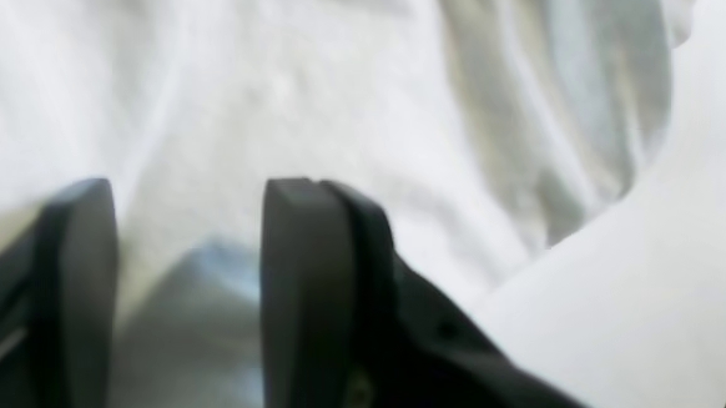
### How far is the point at (329, 384) to the point at (329, 217) in inches? Answer in JSON.
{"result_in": 0.9}

### The point at (613, 45) or the point at (24, 346), farther from camera? Answer in JSON.
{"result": "point at (613, 45)"}

### Pick the farther one: the point at (308, 242) or the point at (620, 245). Answer in JSON.
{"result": "point at (620, 245)"}

### Give me the depth of the point at (522, 26). In inches, please. Answer in JSON.
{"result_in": 9.0}

### What distance separates the point at (24, 346) from the point at (620, 245) in inches? Answer in JSON.
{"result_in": 8.4}

